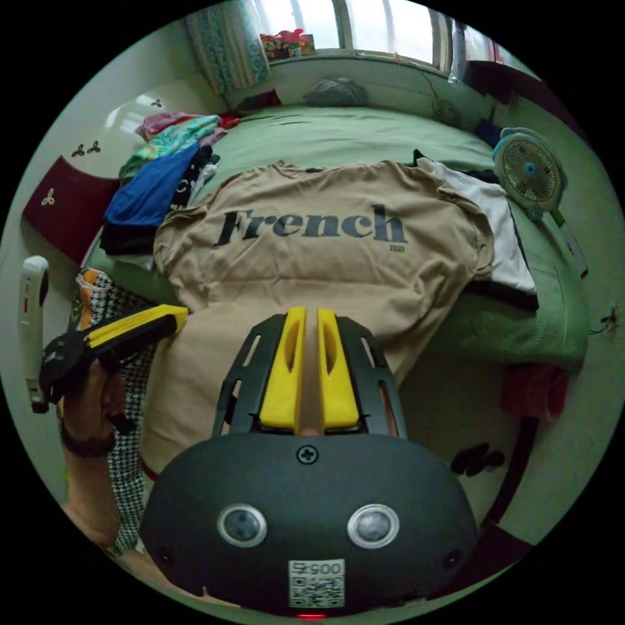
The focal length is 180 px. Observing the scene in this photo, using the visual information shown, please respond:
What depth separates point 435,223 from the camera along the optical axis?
0.831 ft

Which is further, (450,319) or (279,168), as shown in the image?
(279,168)

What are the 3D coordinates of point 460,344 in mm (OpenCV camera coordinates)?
(262, 48, 262)

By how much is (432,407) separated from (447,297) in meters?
0.662

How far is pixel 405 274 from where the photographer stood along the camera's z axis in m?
0.259

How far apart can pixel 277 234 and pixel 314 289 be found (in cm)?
13.5

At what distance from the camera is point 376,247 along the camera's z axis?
282 mm

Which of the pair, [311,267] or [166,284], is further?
[166,284]

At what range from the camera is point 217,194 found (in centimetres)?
38.4

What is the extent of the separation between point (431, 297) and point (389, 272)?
0.249 ft

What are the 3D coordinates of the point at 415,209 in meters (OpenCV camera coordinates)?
(0.196, -0.209, 0.285)

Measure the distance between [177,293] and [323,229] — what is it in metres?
0.352

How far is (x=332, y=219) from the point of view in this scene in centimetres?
31.7

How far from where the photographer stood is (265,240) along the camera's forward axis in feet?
1.044

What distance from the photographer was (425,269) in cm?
24.7

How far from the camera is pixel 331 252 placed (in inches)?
11.43
